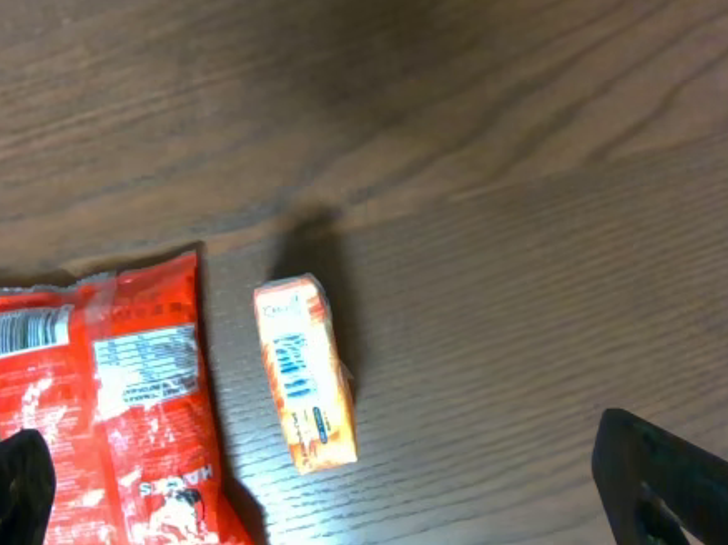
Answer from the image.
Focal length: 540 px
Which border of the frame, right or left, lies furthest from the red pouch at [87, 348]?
right
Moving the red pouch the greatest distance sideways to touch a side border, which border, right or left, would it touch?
right
